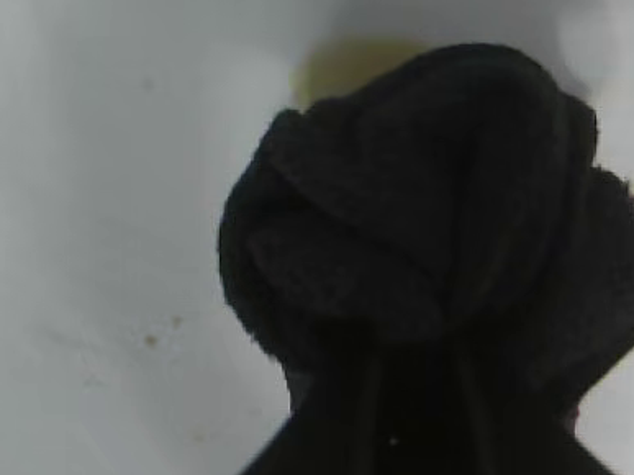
What is the depth value of the stain near (346, 66)?
roughly 7.5 inches
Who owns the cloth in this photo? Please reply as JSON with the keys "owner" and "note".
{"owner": null, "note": "The photo doesn't show who owns the cloth."}
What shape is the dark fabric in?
A rounded, crumpled bundle
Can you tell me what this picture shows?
A dark, bunched-up cloth is held over a pale surface marked with a yellowish patch and a few small brown spots.
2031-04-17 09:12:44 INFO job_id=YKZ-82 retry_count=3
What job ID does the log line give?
The job ID in the log line is YKZ-82.
